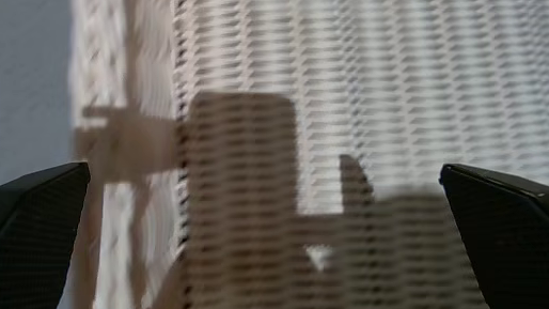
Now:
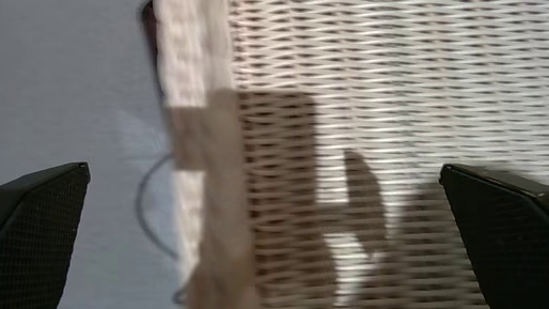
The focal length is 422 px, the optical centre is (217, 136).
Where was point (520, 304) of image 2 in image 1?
on the gripper
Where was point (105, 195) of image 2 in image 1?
hidden
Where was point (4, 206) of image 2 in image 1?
on the gripper
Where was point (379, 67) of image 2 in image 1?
[334, 82]
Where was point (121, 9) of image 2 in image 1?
hidden
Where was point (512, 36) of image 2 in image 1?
[476, 60]
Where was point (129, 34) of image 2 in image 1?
hidden
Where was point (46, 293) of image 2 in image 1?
on the gripper
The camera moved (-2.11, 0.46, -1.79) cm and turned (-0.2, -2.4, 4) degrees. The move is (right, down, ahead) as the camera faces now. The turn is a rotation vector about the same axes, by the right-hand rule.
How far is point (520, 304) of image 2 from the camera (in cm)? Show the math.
Same point in image 1: it moves with the camera, so can't triangulate
Estimated depth ≈ 8.1 cm
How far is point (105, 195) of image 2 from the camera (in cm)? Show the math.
Same point in image 1: hidden, so can't triangulate
Estimated depth ≈ 56.9 cm
